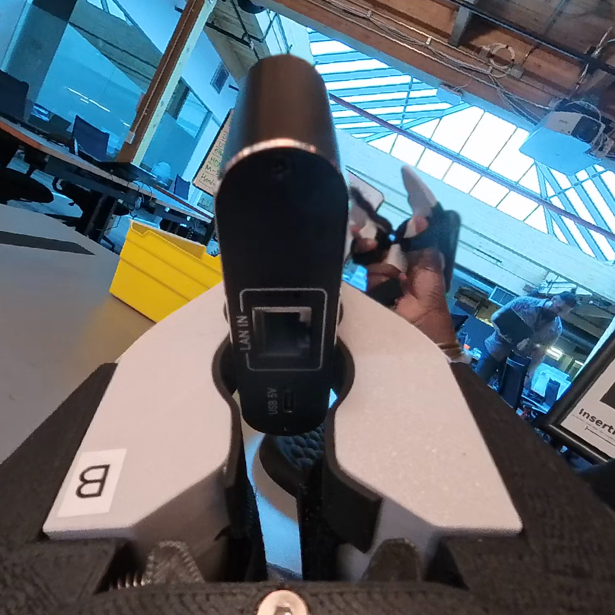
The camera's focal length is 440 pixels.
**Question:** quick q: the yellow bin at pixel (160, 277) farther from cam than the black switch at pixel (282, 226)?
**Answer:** Yes

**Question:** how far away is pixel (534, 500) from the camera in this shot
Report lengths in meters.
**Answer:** The camera is 0.067 meters from pixel (534, 500).

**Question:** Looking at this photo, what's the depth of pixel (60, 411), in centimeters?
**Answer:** I'd estimate 7.9 centimeters.

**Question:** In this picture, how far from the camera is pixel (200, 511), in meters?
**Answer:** It's 0.067 meters away.

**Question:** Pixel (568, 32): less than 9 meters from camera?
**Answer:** Yes

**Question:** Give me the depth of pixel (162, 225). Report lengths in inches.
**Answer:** I'd say 168.1 inches.

